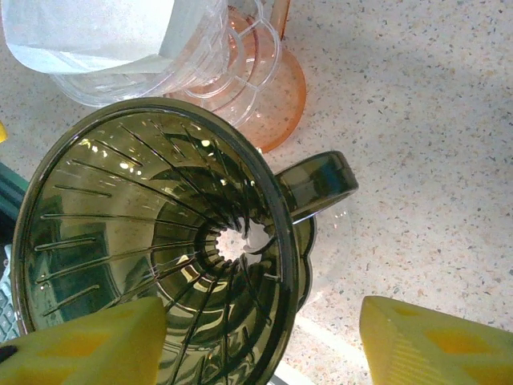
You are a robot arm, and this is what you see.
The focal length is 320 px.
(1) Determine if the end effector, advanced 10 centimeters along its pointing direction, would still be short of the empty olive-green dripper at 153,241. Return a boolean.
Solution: False
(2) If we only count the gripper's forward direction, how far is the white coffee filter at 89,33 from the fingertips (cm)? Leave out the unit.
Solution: 11.1
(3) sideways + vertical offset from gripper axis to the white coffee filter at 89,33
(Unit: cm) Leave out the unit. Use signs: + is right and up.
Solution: [-8.8, 7.6]
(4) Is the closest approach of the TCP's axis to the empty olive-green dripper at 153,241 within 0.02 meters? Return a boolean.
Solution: False
